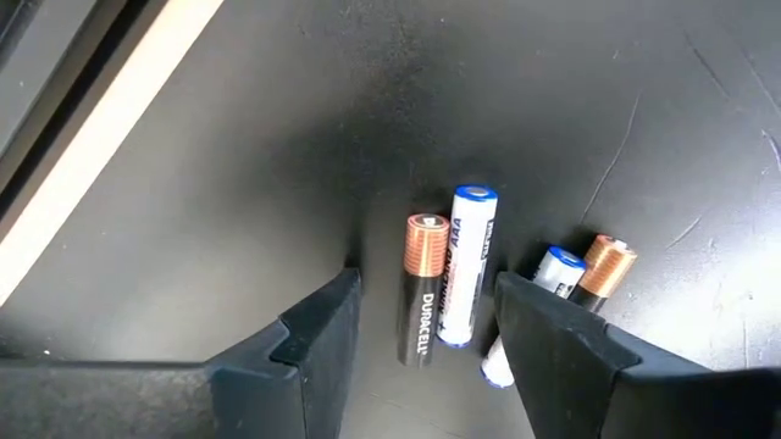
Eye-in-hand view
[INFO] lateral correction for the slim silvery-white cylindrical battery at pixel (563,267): 32 mm to the right
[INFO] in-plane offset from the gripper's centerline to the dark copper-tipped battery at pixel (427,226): 2 mm to the left and 22 mm up
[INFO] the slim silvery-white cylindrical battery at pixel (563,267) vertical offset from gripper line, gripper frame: 12 mm up
